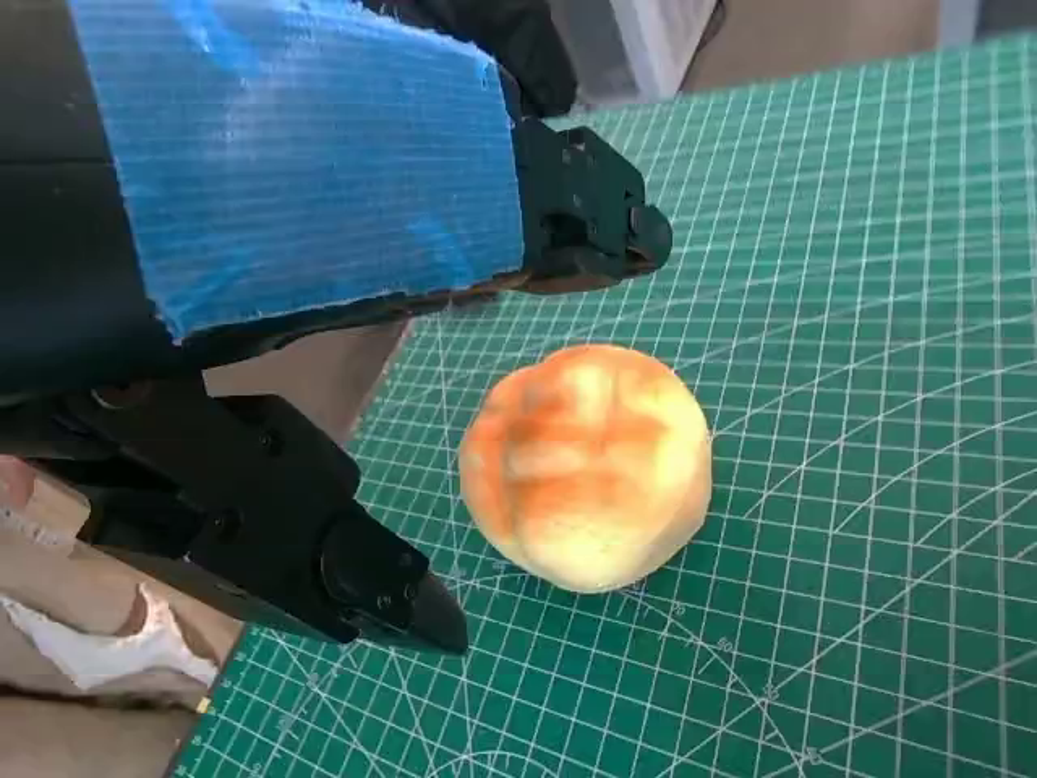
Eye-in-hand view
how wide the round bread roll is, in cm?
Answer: 7.4 centimetres, roughly.
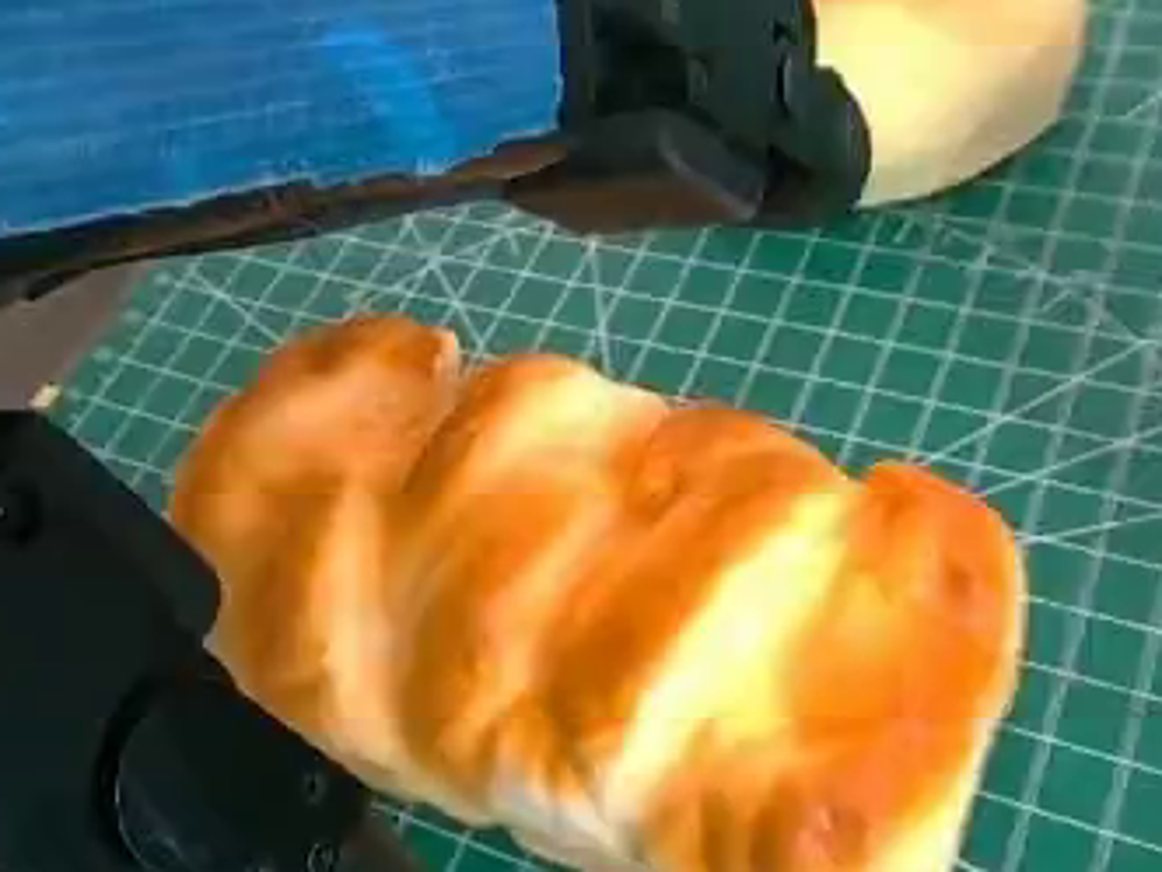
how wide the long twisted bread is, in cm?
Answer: 5.7 centimetres, roughly.
